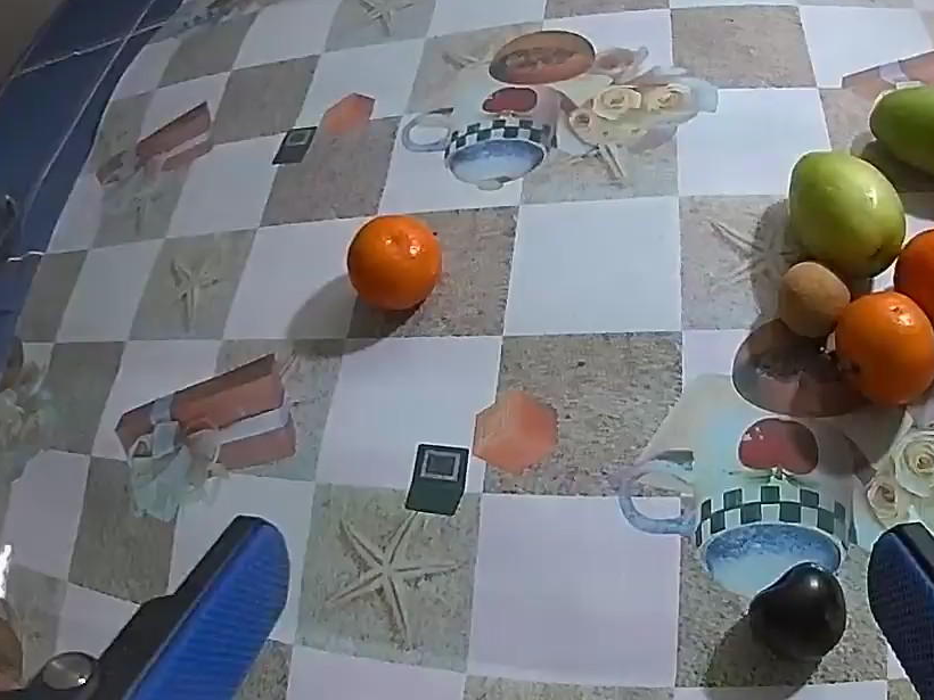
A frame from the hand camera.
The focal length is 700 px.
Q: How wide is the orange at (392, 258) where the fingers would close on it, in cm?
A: 3.6
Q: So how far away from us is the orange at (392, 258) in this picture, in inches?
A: 10.0
